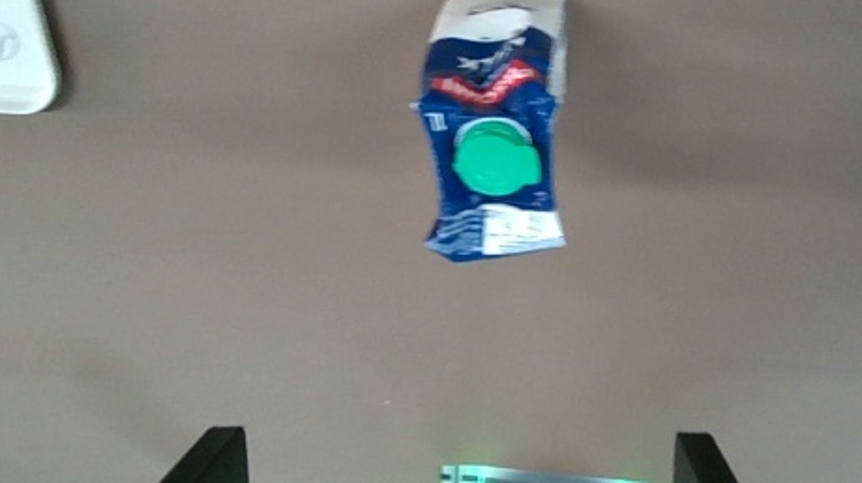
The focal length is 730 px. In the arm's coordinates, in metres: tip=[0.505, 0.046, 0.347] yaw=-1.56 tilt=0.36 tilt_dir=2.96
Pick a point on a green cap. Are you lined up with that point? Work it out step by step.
Green cap: pixel (497, 160)
Spot straight below the gripper: (512, 164)
Error right in the picture ≈ -0.006 m
Error up in the picture ≈ 0.002 m
Picture right, in the arm's axes = (cos(yaw), sin(yaw)) = (cos(-1.56), sin(-1.56)) = (0.011, -1.000)
Picture up, in the arm's axes = (-sin(yaw), cos(yaw)) = (1.000, 0.011)
Move = error right × picture right + error up × picture up = -0.006 × (0.011, -1.000) + 0.002 × (1.000, 0.011) = (0.002, 0.006) m
Target = tip + move = (0.505, 0.046) + (0.002, 0.006) = (0.507, 0.052) m
Length of the move = √(0.002² + 0.006²) = 0.006 m
Lined up (within 0.02 m)? 0.006 < 0.02, so yes
